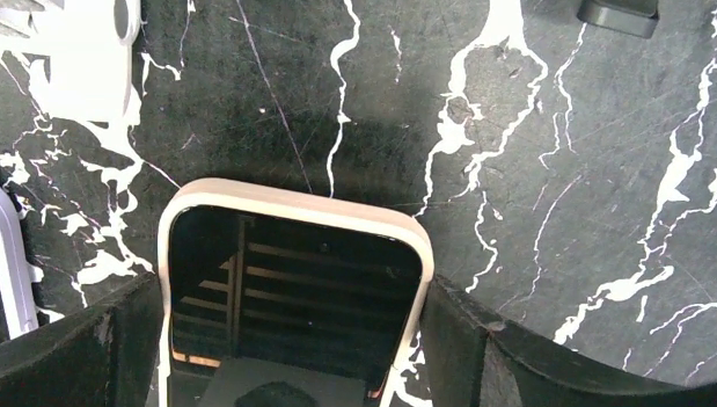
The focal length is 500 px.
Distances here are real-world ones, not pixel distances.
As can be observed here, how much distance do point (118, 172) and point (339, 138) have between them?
6.1 centimetres

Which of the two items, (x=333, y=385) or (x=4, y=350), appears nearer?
(x=4, y=350)

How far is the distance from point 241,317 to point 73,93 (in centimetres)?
7.4

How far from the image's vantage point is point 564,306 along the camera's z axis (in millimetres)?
168

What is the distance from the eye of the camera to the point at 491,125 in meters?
0.135

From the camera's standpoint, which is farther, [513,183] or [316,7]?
[513,183]

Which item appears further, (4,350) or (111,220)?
(111,220)

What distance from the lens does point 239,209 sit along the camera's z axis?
0.126m

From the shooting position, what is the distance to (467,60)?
126 mm

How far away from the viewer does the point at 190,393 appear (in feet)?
0.506

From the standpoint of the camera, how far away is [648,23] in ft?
0.331

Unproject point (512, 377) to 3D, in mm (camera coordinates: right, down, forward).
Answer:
(24, 27, 79)

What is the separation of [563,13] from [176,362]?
5.61 inches

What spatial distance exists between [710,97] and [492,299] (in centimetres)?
8.0

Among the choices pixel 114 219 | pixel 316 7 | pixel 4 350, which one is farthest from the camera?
pixel 114 219

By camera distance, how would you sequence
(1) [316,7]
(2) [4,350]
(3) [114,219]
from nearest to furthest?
(2) [4,350] → (1) [316,7] → (3) [114,219]

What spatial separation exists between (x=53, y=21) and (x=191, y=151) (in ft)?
0.152

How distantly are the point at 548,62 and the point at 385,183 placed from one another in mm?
50

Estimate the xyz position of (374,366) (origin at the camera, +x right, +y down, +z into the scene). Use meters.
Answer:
(0.005, 0.050, 0.152)

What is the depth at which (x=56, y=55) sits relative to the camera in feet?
0.329

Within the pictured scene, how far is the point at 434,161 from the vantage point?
0.456 feet

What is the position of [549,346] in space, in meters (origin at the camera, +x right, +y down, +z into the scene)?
(0.035, 0.026, 0.093)

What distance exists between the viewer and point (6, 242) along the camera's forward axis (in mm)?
131
